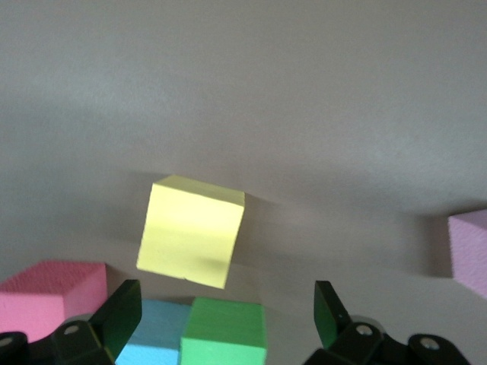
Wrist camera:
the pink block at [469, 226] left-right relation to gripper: Right.
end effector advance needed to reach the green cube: 2.3 inches.
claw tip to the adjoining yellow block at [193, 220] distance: 2.2 inches.
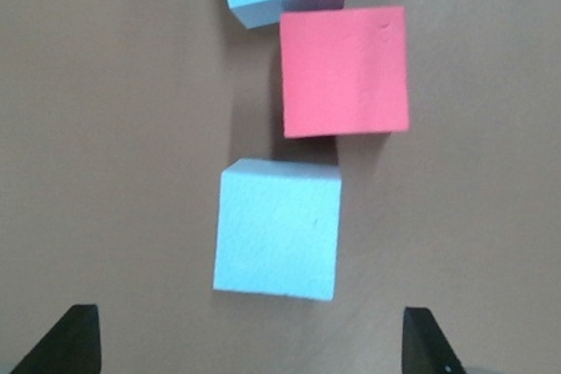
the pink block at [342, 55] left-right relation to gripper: Right.
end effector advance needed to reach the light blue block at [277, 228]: 3.5 inches.
